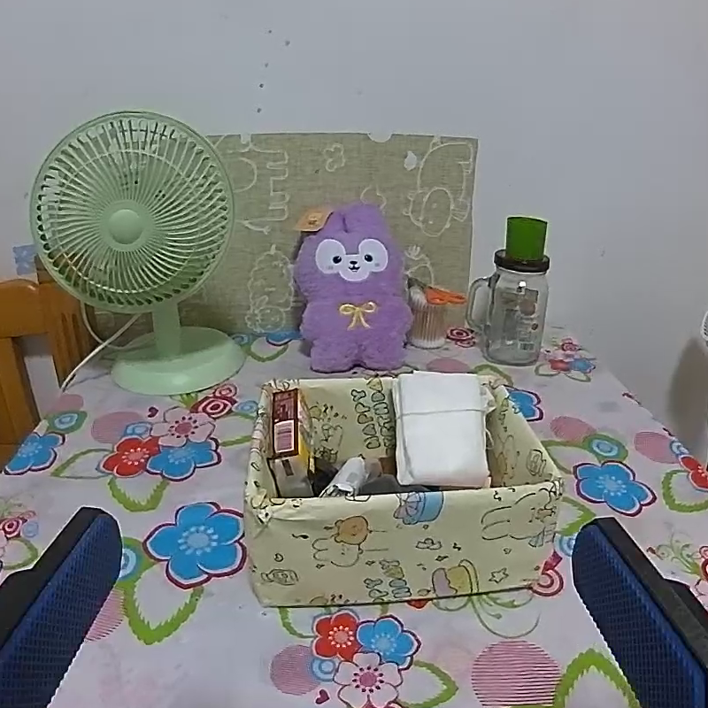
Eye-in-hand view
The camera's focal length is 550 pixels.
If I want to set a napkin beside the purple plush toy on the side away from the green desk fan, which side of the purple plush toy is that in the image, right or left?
Right
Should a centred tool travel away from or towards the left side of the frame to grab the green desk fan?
Towards
